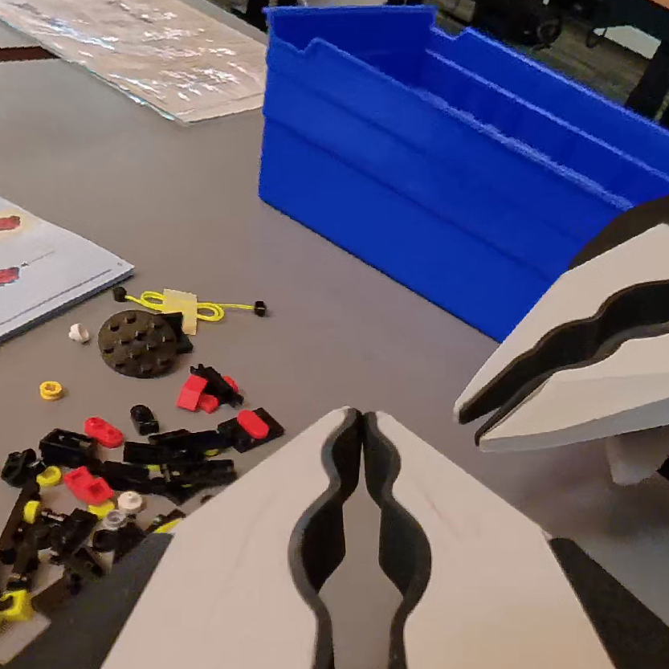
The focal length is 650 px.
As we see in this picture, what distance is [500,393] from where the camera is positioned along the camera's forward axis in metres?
0.18

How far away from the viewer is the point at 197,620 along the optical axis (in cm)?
7.6

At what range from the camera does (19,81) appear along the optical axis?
486 millimetres

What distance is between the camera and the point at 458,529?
92 mm

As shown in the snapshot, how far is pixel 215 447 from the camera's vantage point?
0.26 metres

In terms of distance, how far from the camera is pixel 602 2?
177.6 centimetres

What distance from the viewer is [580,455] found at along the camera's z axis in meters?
0.33
